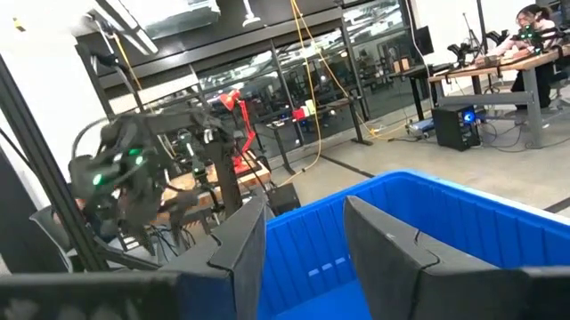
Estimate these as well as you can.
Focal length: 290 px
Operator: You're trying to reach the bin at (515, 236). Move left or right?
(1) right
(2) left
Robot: (1) right
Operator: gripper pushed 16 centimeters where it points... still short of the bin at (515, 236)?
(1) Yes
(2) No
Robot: (1) Yes
